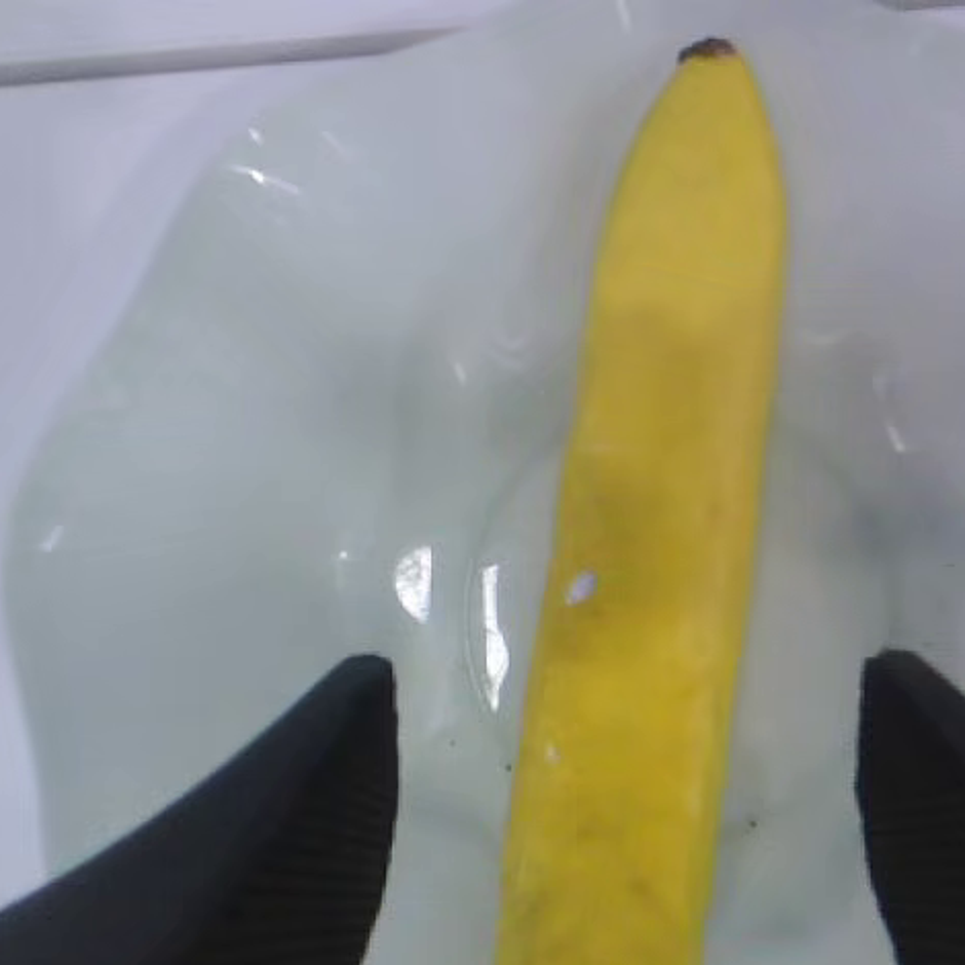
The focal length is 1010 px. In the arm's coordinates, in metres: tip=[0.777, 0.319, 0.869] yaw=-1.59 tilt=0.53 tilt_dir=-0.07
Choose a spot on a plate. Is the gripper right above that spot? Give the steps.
Plate: at (263, 411)
Where the gripper would land: (616, 698)
Gap right in the image: about -0.066 m
Gap up in the image: about 0.051 m
Image right, in the arm's axes = (cos(yaw), sin(yaw)) = (cos(-1.59), sin(-1.59)) = (-0.019, -1.000)
Image up, in the arm's axes = (-sin(yaw), cos(yaw)) = (1.000, -0.019)
Move = gap right * image right + gap up * image up = -0.066 * (-0.019, -1.000) + 0.051 * (1.000, -0.019) = (0.052, 0.065) m
Target = tip + move = (0.777, 0.319) + (0.052, 0.065) = (0.829, 0.384) m
Length of the move = sqrt(0.052^2 + 0.065^2) = 0.083 m
Lined up (within 0.02 m)? 0.083 >= 0.02, so no
